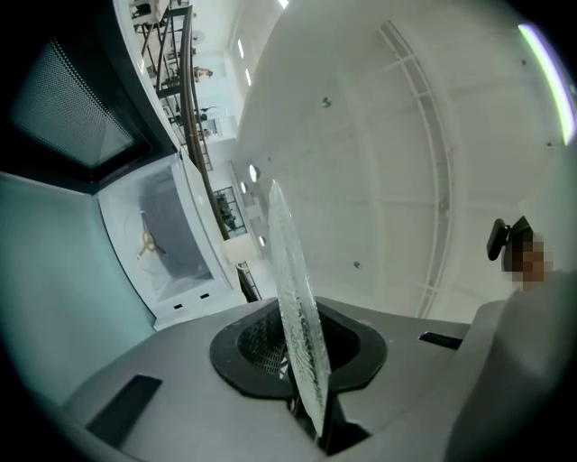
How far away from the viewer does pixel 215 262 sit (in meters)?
0.279

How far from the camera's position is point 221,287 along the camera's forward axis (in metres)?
0.288

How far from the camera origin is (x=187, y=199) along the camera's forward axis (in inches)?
10.13

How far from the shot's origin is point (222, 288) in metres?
0.289
